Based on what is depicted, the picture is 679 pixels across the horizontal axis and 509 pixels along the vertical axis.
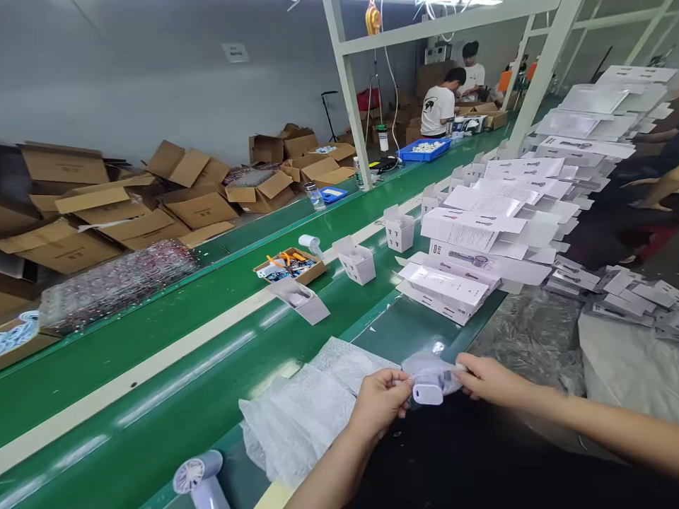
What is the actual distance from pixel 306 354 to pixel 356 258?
0.387m

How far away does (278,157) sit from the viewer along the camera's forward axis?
389.4 centimetres

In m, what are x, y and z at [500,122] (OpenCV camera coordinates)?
(1.539, -1.673, 1.930)

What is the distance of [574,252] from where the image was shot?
5.182 feet

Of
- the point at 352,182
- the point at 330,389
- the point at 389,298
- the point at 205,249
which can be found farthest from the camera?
the point at 352,182

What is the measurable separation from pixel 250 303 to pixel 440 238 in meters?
0.701

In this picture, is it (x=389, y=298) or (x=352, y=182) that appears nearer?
(x=389, y=298)

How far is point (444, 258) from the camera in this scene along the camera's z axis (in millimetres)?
548

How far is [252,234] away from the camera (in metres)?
1.221

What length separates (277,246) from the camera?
125.9 cm

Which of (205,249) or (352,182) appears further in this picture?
(352,182)

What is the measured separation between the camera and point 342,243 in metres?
0.691

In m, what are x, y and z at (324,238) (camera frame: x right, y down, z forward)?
(-0.087, -0.134, 1.441)

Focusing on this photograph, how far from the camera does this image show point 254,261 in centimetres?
123.2

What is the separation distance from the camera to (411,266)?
55.8cm

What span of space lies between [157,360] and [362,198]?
1.366 metres

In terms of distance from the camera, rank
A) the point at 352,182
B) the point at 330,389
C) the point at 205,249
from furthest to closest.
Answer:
the point at 352,182 > the point at 205,249 > the point at 330,389

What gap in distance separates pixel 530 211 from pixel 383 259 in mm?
549

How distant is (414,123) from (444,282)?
13.645 ft

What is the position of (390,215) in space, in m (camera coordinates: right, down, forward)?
(0.186, -0.187, 0.779)

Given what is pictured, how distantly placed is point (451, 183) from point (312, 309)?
919 mm

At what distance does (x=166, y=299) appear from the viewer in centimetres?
108.2

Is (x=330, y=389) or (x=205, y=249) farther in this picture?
(x=205, y=249)
